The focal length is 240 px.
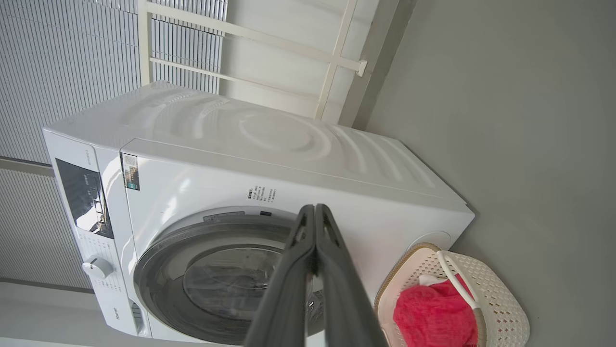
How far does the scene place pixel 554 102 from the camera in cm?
39.9

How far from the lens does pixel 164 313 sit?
0.523 m

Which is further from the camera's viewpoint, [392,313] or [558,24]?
[392,313]

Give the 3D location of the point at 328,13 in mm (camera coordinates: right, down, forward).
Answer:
(97, -847, 1112)

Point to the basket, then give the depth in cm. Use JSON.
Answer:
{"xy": [501, 298], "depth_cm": 38.0}

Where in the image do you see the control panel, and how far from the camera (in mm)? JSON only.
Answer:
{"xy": [82, 198], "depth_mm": 409}

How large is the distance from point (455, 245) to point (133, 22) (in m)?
1.510

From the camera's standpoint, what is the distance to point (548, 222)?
38.2cm

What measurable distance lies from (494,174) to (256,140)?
51.8 centimetres

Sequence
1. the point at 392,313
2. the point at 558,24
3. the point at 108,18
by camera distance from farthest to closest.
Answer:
the point at 108,18 > the point at 392,313 > the point at 558,24

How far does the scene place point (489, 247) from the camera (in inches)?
18.88

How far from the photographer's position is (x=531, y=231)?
1.338 feet

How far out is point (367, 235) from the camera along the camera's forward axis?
503mm

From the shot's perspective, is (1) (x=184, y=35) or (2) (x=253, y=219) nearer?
(2) (x=253, y=219)

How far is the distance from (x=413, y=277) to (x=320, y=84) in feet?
3.514

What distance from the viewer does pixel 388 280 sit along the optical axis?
1.897ft

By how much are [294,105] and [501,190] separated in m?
1.075

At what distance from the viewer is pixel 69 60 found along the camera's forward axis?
1.089 metres

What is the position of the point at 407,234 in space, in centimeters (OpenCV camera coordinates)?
(21.4, 9.2, 51.1)
